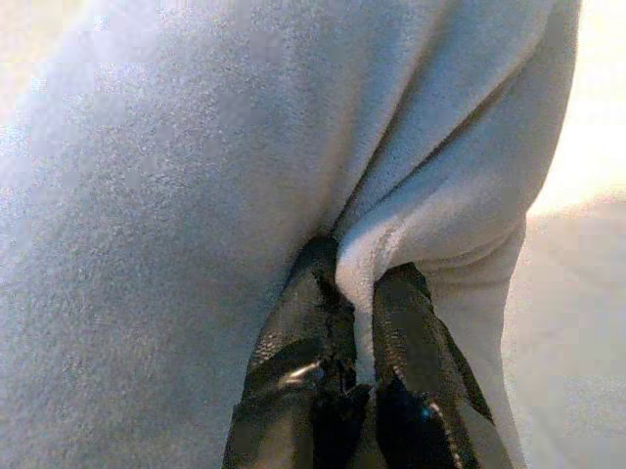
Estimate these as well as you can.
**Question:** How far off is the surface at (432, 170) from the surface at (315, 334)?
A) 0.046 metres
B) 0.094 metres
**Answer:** A

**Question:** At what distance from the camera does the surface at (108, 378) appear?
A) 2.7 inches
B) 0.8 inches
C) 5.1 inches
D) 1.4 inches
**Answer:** A

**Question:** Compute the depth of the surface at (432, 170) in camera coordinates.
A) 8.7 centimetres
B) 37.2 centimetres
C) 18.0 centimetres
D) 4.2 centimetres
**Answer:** A

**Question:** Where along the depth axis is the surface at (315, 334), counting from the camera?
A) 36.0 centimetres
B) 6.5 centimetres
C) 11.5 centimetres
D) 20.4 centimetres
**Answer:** B

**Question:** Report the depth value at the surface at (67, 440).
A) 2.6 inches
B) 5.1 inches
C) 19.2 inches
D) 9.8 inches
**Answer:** A

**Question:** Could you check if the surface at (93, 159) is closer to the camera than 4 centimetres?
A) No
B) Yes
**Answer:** A

